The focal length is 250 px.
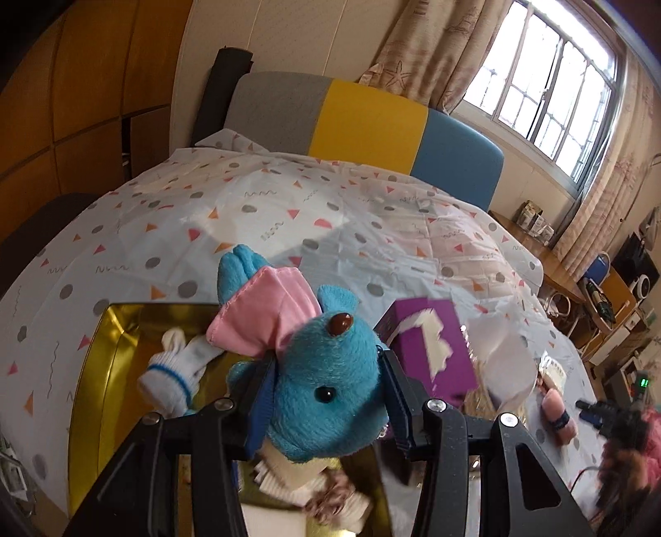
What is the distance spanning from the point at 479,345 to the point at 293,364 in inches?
7.26

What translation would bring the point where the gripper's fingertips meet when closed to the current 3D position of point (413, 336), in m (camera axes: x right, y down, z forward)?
(0.070, 0.004, 0.068)

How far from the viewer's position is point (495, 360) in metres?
0.193

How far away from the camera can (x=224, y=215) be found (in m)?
0.446

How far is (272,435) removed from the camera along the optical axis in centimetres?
9.4

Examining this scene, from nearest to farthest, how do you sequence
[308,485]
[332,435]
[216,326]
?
[332,435] → [216,326] → [308,485]

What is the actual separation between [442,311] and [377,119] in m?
0.846

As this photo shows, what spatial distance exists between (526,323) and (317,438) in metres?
0.645

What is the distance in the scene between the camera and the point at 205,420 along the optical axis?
0.216ft

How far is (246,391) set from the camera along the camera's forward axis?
0.270 feet

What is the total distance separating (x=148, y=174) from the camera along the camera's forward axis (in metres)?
0.585

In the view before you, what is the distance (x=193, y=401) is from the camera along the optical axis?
0.218 metres

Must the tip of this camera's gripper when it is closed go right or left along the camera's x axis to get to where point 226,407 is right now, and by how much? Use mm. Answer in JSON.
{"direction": "left", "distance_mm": 33}

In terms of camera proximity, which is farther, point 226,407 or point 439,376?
point 439,376

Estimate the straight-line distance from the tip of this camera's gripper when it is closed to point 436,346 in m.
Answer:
0.105

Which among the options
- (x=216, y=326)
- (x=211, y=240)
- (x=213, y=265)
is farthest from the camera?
(x=211, y=240)

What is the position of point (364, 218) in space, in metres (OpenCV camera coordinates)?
(0.094, -0.183, 0.640)

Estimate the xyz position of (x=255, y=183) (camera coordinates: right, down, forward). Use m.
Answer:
(-0.164, -0.235, 0.518)

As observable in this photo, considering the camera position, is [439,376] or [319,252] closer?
[439,376]

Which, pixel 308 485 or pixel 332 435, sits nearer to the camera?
pixel 332 435

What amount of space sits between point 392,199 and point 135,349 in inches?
29.97

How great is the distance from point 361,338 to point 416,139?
937mm

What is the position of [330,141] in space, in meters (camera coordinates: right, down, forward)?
(0.007, -0.537, 0.813)

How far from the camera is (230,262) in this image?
14.0 centimetres

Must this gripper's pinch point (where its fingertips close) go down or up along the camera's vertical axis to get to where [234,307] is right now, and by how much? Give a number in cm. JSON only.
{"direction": "up", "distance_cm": 2.6}

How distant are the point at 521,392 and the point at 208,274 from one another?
0.395m

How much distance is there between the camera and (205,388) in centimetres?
23.5
